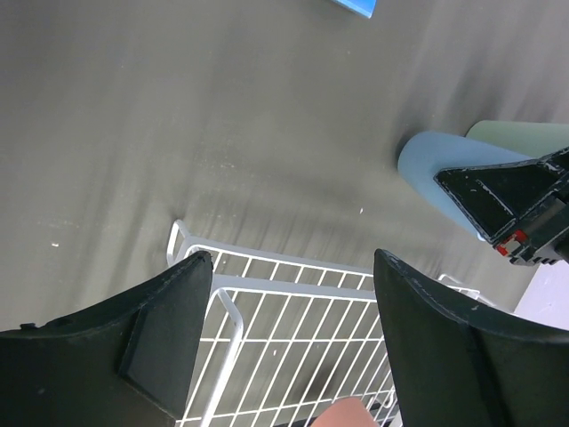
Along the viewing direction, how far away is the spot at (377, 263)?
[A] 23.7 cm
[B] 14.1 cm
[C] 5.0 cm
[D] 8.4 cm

B

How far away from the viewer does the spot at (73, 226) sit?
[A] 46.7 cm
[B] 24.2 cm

B

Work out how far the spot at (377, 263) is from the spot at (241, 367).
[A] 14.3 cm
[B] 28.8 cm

B

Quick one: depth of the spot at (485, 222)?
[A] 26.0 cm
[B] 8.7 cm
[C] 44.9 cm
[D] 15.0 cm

A

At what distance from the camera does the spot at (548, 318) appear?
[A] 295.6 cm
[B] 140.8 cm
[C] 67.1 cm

C

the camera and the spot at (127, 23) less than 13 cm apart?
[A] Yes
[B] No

B

